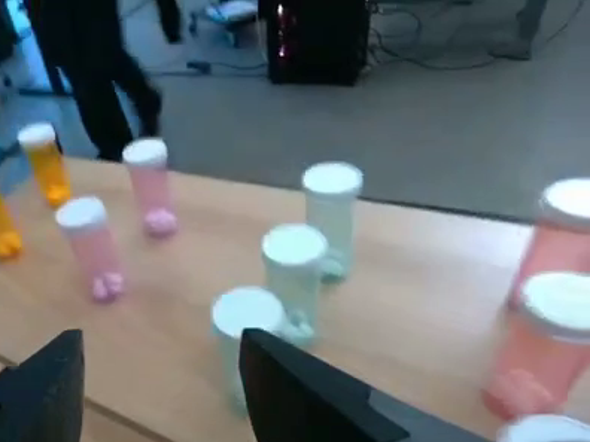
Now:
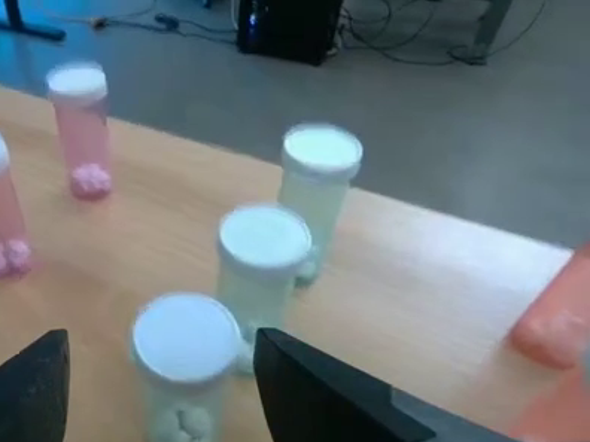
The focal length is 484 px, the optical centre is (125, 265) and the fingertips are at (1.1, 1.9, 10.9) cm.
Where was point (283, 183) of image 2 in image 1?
[307, 207]
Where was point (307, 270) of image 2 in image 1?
[334, 268]
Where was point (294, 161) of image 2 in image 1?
[311, 192]
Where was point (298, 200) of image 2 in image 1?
[319, 217]
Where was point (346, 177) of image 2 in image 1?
[354, 198]
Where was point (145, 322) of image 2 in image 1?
[220, 307]
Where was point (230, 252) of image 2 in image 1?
[272, 259]
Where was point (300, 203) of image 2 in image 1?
[321, 219]
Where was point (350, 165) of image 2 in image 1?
[355, 189]
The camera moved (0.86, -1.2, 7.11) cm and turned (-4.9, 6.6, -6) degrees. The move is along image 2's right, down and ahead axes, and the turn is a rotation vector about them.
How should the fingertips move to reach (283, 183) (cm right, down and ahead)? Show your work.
Same point in image 1: (307, 207)
Lens distortion: small
Corrected for the turn = (307, 207) rotated by (4.9, -6.6, 6) degrees = (255, 184)
Shift in x = 255 - 283 = -28 px
Pixels from centre = 255 - 125 = 130 px
Depth = (focal length * move right - pixels from centre * move ahead) / shift = (484 * 0.86 - 130 * 7.11) / (-28) = (416.24 - 924.3) / (-28) = -508.06 / (-28) = 18.1 cm
Right of the camera = (x - centre x) * depth / focal length = (283 - 125) * 18.1 / 484 = 5.9 cm
Down from the camera = (y - centre y) * depth / focal length = (183 - 265) * 18.1 / 484 = -3.1 cm
From the fingertips = (right, down, depth) - fingertips = (5.9, -3.1, 18.1) - (1.1, 1.9, 10.9) = (4.8, -5.0, 7.2) cm
Between the fingers? no
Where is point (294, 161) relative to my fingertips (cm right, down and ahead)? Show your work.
Same point in image 1: (311, 192)
Lens distortion: small
Corrected for the turn = (311, 192) rotated by (4.9, -6.6, 6) degrees = (260, 169)
Shift in x = 260 - 294 = -34 px
Pixels from centre = 260 - 125 = 135 px
Depth = (focal length * move right - pixels from centre * move ahead) / shift = (484 * 0.86 - 135 * 7.11) / (-34) = (416.24 - 959.85) / (-34) = -543.61 / (-34) = 16.0 cm
Right of the camera = (x - centre x) * depth / focal length = (294 - 125) * 16.0 / 484 = 5.6 cm
Down from the camera = (y - centre y) * depth / focal length = (161 - 265) * 16.0 / 484 = -3.4 cm
From the fingertips = (right, down, depth) - fingertips = (5.6, -3.4, 16.0) - (1.1, 1.9, 10.9) = (4.5, -5.3, 5.1) cm
Between the fingers? no
